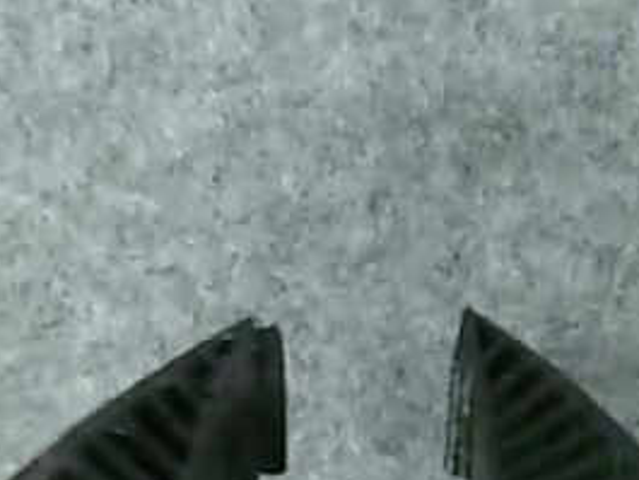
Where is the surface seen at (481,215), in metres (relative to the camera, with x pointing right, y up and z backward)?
(0.021, 0.003, -0.143)

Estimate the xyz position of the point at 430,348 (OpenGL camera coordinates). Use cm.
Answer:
(1.5, -1.4, -14.5)

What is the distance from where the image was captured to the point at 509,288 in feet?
0.473

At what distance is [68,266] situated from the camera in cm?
14.2

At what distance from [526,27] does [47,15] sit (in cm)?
6.2

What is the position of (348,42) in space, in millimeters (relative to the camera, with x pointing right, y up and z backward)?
(4, 26, -141)

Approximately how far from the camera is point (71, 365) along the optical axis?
143mm

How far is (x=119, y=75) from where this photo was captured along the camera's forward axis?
0.140m

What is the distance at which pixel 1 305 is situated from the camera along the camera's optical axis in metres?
0.142

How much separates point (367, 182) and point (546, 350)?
0.107 feet

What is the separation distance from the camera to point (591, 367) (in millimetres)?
146

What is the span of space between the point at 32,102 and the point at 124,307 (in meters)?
0.029

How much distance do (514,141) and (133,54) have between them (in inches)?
1.99

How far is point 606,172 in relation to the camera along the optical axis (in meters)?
0.144

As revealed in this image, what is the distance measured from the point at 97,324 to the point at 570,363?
6.2 centimetres

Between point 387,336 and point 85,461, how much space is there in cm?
5.0

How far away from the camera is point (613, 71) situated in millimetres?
143

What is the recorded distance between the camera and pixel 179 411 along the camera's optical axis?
4.60 inches
